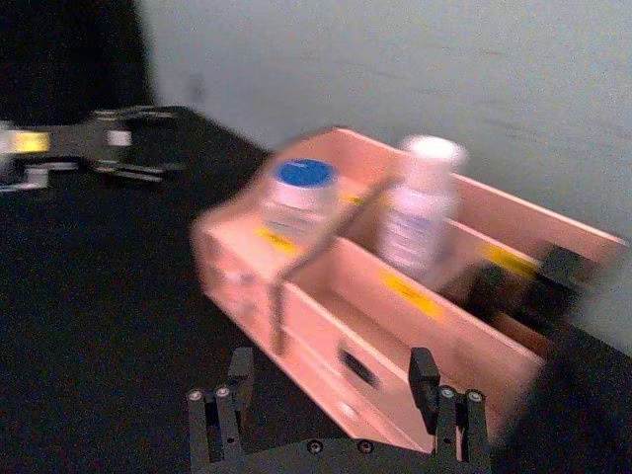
- Please identify which of the spot at (225, 330) and the spot at (74, 118) is nearest the camera.
[1] the spot at (74, 118) [2] the spot at (225, 330)
- [2]
- Range to the spot at (513, 72)?
[1] 0.166 meters [2] 0.348 meters
- [2]
- If I drew a straight line from the spot at (227, 133) to the spot at (513, 72), how long would it be?
[1] 4.696 meters [2] 1.103 meters [3] 2.276 meters [4] 0.535 meters
- [4]
